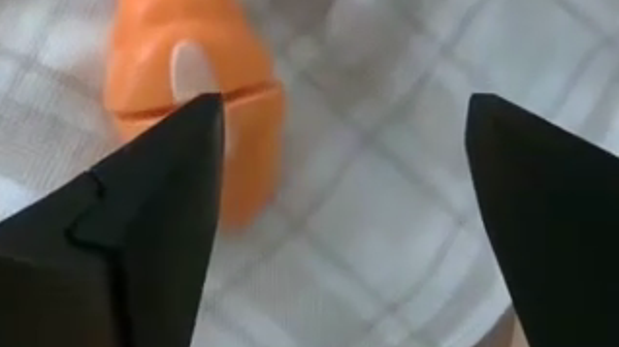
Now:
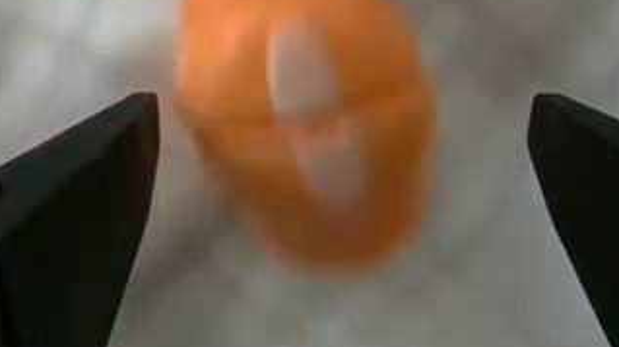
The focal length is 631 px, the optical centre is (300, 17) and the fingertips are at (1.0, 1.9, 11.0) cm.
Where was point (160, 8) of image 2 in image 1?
[92, 37]
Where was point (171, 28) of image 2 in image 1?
[102, 50]
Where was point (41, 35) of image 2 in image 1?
[4, 55]
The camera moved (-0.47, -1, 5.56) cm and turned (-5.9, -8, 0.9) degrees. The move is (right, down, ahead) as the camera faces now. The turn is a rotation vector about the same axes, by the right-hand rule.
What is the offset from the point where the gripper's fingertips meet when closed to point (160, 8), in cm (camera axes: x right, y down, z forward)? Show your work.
In image 1: (92, 37)
Lens distortion: small
With the camera's turn undone = (92, 37) rotated by (5.9, 8, -0.9) degrees = (186, -25)
Shift in y = -25 - 8 = -33 px
Pixels from centre = -25 - 17 = -42 px
Depth = (focal length × move down - pixels from centre × move ahead) / shift = (631 × (-1) - (-42) × 5.56) / (-33) = (-631 - (-233.52)) / (-33) = -397.48 / (-33) = 12.0 cm
Right of the camera = (x - centre x) × depth / focal length = (160 - 300) × 12.0 / 631 = -2.7 cm
Down from the camera = (y - centre y) × depth / focal length = (8 - 17) × 12.0 / 631 = -0.2 cm
From the fingertips = (right, down, depth) - fingertips = (-2.7, -0.2, 12.0) - (1.0, 1.9, 11.0) = (-3.7, -2.1, 1.0) cm
Would the fingertips close on that exact spot? no
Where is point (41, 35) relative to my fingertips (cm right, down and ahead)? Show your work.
In image 1: (4, 55)
Lens distortion: small
With the camera's turn undone = (4, 55) rotated by (5.9, 8, -0.9) degrees = (106, -7)
Shift in x = 106 - 41 = 65 px
Pixels from centre = 106 - 300 = -194 px
Depth = (focal length × move right - pixels from centre × move ahead) / shift = (631 × (-0.47) - (-194) × 5.56) / 65 = (-296.57 - (-1078.64)) / 65 = 782.07 / 65 = 12.0 cm
Right of the camera = (x - centre x) × depth / focal length = (41 - 300) × 12.0 / 631 = -4.9 cm
Down from the camera = (y - centre y) × depth / focal length = (35 - 17) × 12.0 / 631 = 0.3 cm
From the fingertips = (right, down, depth) - fingertips = (-4.9, 0.3, 12.0) - (1.0, 1.9, 11.0) = (-5.9, -1.6, 1.0) cm
Would the fingertips close on that exact spot? no
